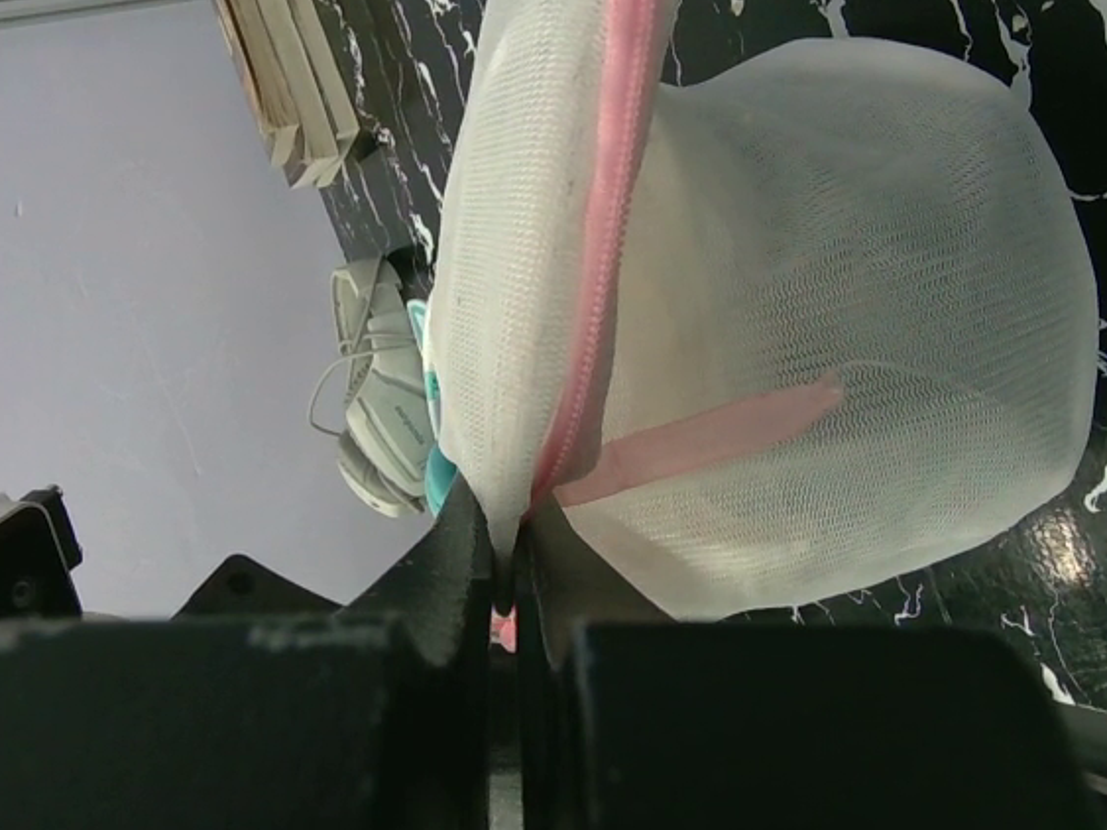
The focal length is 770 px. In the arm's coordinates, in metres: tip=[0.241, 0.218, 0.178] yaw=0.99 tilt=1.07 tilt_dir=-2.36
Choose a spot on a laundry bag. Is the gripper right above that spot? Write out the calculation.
Laundry bag: at (763, 317)
Spot straight below the gripper: (1027, 267)
Error right in the image ≈ 0.007 m (measured parallel to the ground, though from here the point appears left of the landing spot)
Error up in the image ≈ 0.025 m (measured parallel to the ground, though from here the point appears below the landing spot)
Image right, in the arm's axes = (cos(yaw), sin(yaw)) = (cos(0.99), sin(0.99)) = (0.549, 0.836)
Image up, in the arm's axes = (-sin(yaw), cos(yaw)) = (-0.836, 0.549)
Move = error right * image right + error up * image up = 0.007 * (0.549, 0.836) + 0.025 * (-0.836, 0.549) = (-0.017, 0.020) m
Goal = tip + move = (0.241, 0.218) + (-0.017, 0.020) = (0.224, 0.238) m
Length of the move = sqrt((-0.017)^2 + 0.020^2) = 0.026 m
Lined up (within 0.02 m)? 0.026 >= 0.02, so no
